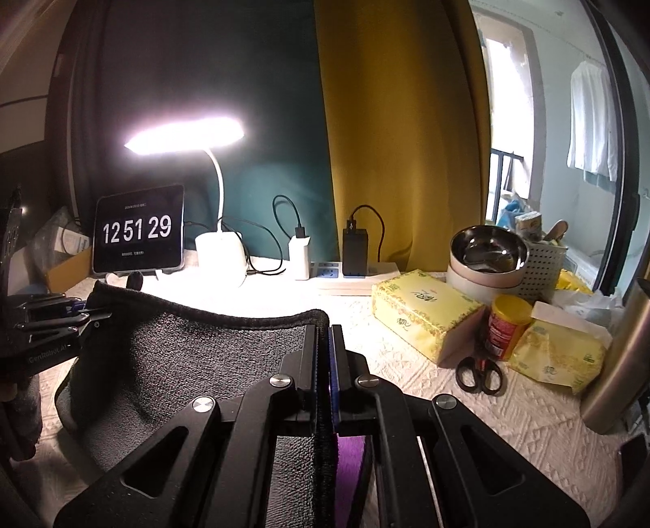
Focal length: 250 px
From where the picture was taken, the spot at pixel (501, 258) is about 28.8 cm away.
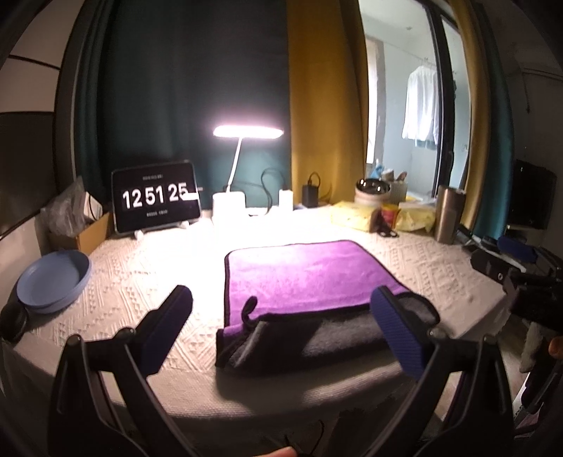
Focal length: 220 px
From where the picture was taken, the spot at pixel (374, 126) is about 213.3 cm away.
